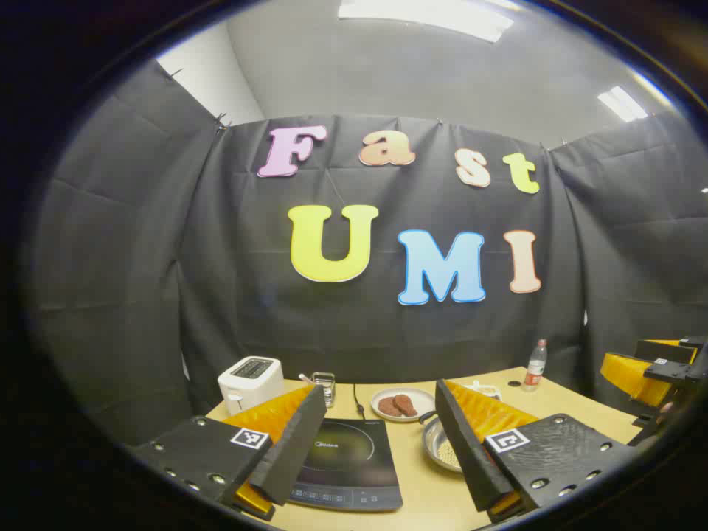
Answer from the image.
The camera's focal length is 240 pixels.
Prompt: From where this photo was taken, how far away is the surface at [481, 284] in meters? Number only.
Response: 0.891

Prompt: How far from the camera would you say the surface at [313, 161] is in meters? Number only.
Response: 0.958

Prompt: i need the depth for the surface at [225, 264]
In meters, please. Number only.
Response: 0.908

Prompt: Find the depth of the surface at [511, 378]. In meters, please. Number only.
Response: 0.736

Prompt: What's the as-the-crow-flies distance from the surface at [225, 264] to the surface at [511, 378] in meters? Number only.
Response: 1.358

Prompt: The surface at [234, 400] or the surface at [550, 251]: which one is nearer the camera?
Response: surface at [234, 400]

